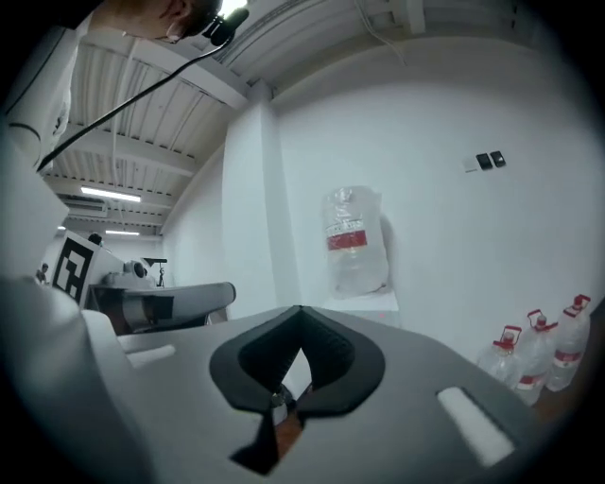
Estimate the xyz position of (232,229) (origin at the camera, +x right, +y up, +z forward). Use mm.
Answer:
(-539, 82, 1005)

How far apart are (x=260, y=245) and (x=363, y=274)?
59.2cm

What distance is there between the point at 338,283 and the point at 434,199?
643 millimetres

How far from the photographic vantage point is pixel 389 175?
682mm

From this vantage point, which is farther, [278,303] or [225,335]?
[278,303]

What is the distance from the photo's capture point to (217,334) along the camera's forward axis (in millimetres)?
63

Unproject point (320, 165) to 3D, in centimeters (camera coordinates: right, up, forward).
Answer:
(11.4, 49.9, 89.1)

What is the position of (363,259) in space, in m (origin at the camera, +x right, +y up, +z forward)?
(0.223, -0.072, 0.508)

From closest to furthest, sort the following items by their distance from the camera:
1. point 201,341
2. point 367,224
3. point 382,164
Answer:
point 201,341 → point 367,224 → point 382,164

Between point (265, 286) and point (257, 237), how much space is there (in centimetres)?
29.8

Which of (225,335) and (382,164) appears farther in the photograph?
(382,164)

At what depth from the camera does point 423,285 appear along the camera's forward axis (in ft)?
1.863

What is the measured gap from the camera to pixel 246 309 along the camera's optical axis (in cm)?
86.6

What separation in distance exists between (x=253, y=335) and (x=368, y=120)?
46.31 inches

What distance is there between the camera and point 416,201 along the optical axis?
0.611m

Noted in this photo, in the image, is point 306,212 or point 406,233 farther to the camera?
point 306,212

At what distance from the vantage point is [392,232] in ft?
2.190

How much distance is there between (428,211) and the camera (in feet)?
1.894

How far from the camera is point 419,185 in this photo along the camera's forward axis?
603 millimetres

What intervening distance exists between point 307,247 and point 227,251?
0.626 metres

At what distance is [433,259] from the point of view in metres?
0.554

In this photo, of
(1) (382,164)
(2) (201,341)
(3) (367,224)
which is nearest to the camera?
(2) (201,341)

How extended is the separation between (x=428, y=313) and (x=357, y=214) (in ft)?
2.077
